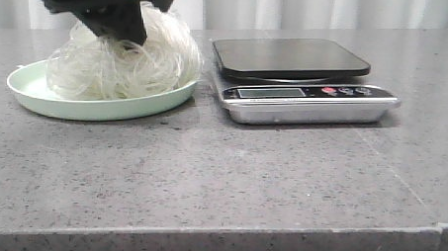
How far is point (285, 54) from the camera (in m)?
0.896
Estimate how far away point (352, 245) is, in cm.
26.3
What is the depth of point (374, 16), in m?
0.908
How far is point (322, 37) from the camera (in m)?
0.900
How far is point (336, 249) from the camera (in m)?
0.264
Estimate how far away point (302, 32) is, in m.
0.914
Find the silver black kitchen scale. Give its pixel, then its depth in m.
(294, 81), 0.433 m
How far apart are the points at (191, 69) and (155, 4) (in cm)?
13.1
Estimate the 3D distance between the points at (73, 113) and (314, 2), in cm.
65.1
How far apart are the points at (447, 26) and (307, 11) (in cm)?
26.1
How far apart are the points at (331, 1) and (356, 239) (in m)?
0.689
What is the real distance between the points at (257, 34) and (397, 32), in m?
0.266
